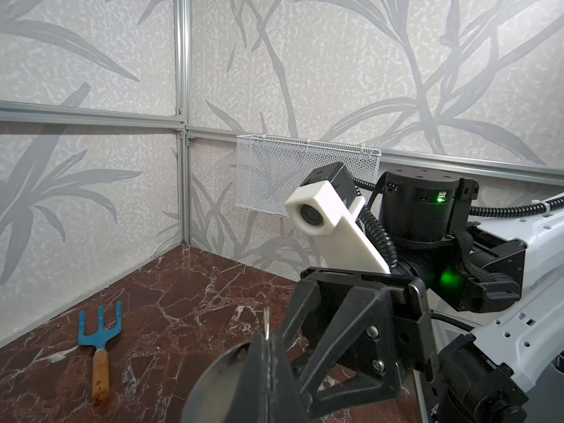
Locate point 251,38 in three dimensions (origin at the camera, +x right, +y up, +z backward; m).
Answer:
(-0.086, 0.445, -0.646)

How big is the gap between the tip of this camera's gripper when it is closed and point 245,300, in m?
0.542

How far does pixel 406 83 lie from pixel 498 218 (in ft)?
1.297

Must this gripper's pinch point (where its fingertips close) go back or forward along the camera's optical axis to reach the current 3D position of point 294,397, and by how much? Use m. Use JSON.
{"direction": "back", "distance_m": 0.031}

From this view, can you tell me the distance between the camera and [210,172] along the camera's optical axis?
0.790m

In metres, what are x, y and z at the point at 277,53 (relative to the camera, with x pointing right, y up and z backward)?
(-0.014, 0.397, -0.634)

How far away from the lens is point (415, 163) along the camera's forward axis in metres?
0.580

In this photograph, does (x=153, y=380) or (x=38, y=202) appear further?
(x=38, y=202)

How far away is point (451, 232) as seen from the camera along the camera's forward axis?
23.2cm

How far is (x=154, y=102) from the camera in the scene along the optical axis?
2.167 ft

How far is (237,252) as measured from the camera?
0.833m

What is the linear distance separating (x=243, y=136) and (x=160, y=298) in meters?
0.451

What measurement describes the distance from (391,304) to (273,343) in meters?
0.114

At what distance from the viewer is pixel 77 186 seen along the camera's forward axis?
0.513 metres

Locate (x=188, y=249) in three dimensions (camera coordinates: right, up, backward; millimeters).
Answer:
(-320, -120, -793)

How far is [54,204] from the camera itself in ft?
1.565

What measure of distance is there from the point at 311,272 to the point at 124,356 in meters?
0.421

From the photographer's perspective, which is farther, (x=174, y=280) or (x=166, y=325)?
(x=174, y=280)

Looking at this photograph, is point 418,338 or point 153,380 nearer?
point 418,338

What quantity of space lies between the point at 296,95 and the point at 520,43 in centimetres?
44.8

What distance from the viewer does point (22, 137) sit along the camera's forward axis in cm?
41.1

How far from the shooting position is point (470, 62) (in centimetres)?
51.7

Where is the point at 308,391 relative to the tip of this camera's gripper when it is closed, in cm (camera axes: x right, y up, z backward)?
(2.0, -4.1, -3.4)

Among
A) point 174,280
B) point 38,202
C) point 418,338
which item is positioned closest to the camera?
point 418,338

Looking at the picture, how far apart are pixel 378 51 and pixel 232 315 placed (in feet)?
2.189

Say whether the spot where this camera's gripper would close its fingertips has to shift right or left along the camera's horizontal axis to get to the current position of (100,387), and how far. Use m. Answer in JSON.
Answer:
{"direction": "left", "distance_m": 0.272}

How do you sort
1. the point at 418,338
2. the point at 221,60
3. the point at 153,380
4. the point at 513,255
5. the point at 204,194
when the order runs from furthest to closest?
the point at 204,194 > the point at 221,60 > the point at 153,380 > the point at 513,255 > the point at 418,338
